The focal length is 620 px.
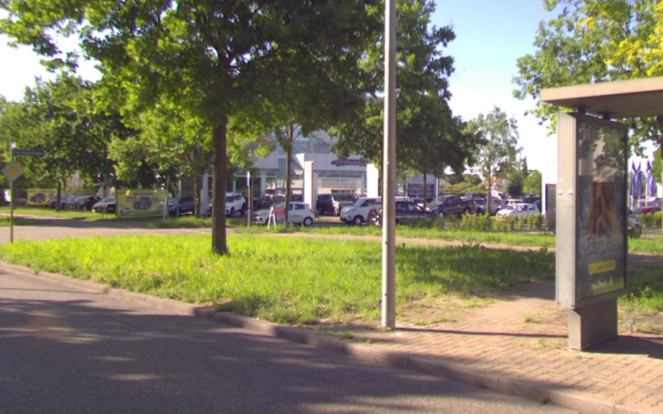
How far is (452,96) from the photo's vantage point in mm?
24998

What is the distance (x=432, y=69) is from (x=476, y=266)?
14135 millimetres

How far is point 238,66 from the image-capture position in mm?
14019

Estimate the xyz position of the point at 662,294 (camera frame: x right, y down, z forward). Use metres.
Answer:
(4.85, 1.25, 8.64)

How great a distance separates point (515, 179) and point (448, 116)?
794 cm

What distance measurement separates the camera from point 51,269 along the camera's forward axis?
13.2 meters

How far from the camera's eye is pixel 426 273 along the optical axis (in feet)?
37.1

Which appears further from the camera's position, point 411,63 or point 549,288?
point 411,63

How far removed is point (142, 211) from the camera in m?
42.0

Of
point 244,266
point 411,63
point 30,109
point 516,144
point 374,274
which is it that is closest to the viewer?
point 374,274

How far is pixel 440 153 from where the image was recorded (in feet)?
79.9

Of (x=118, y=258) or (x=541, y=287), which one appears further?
(x=118, y=258)

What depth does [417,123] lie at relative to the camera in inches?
928

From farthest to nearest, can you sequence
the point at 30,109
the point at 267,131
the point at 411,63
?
the point at 30,109 > the point at 411,63 > the point at 267,131

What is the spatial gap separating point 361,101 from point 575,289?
5918 mm

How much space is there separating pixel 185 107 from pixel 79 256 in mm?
4116

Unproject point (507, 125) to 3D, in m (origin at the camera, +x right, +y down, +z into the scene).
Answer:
(9.72, -4.38, 33.18)

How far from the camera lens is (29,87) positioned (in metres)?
52.7

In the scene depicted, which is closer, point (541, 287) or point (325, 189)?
point (541, 287)

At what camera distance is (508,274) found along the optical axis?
11.2 meters

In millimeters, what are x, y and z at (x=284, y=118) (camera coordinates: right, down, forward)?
(-1059, -2010, 14549)

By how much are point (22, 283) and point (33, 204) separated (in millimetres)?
66387

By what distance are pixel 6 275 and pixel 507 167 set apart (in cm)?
2536
